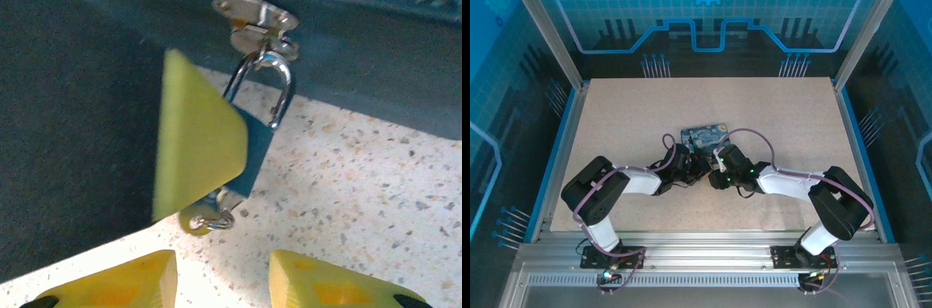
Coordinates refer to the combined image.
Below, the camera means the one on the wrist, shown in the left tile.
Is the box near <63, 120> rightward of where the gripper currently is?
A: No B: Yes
A
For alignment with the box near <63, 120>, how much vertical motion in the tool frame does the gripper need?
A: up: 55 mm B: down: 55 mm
A
